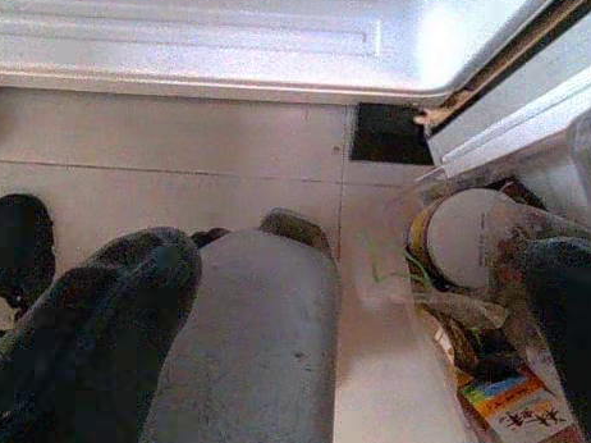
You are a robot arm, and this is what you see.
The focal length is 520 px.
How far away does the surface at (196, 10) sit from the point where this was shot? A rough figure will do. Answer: ~19 inches
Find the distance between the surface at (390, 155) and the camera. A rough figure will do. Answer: ~22 inches
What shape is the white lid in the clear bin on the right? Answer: The white lid is round.
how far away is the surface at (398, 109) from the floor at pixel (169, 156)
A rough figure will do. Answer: ~10 inches
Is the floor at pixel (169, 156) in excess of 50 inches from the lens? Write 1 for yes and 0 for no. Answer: 0
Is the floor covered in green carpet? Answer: No, it isn't.
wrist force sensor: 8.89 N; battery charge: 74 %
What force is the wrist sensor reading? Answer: The wrist force sensor reads 8.89 N.
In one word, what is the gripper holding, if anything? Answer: Nothing
